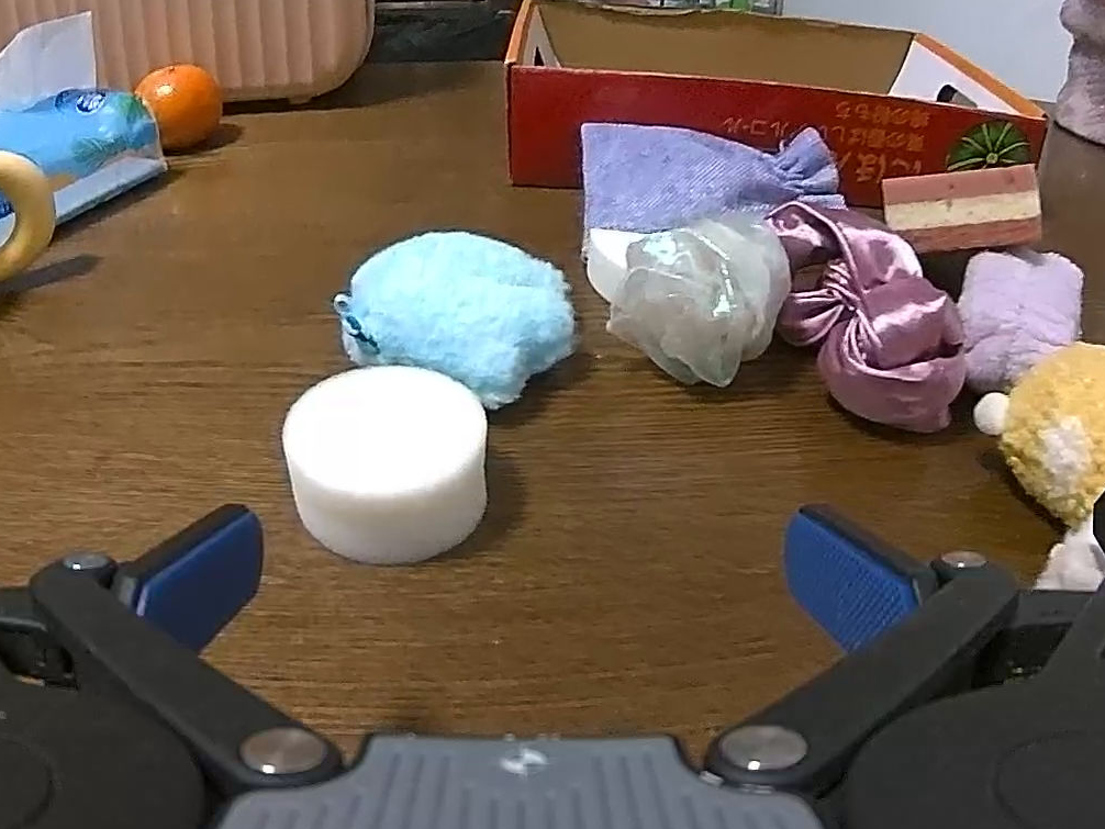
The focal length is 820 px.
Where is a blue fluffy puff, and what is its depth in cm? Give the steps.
Location: (467, 307)
Endpoints: (352, 278), (572, 350)
Size in pixels = sqrt((572 - 352)^2 + (350 - 278)^2) = 231 px
Actual size ≈ 8.5 cm
Depth = focal length * actual size / size in pixels = 820 * 8.5 / 231 = 30.2 cm
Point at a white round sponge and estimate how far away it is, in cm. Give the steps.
Location: (381, 447)
Endpoints: (287, 465), (483, 465)
Size in pixels = 483 - 287 = 196 px
Actual size ≈ 5.6 cm
Depth = focal length * actual size / size in pixels = 820 * 5.6 / 196 = 23.4 cm
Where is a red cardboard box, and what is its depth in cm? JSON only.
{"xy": [894, 100], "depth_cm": 41.4}
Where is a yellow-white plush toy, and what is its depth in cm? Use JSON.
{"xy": [1083, 427], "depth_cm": 21.7}
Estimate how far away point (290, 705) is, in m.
0.186
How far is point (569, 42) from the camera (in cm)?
63.2
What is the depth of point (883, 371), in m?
0.258
